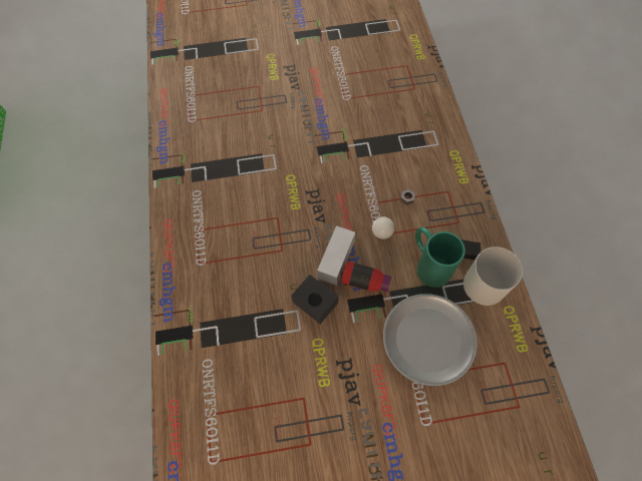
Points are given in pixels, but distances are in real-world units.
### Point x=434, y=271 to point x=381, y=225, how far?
13.8 centimetres

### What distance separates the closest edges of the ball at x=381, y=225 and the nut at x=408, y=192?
6.0 centimetres

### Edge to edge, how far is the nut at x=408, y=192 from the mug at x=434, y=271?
9.1 centimetres

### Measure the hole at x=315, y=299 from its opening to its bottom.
1.2 centimetres

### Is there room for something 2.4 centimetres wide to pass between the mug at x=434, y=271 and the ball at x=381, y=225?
yes

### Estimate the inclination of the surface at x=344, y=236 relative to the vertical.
90 degrees

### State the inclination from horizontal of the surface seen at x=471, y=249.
1 degree

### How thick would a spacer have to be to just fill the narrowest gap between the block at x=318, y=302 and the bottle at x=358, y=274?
2.9 centimetres

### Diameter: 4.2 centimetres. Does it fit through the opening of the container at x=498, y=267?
yes

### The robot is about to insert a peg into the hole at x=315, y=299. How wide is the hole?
2.6 centimetres

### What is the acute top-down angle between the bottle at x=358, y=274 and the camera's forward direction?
71 degrees

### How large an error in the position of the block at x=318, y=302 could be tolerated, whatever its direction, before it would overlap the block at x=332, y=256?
1.4 centimetres

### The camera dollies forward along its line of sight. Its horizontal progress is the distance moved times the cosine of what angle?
64 degrees

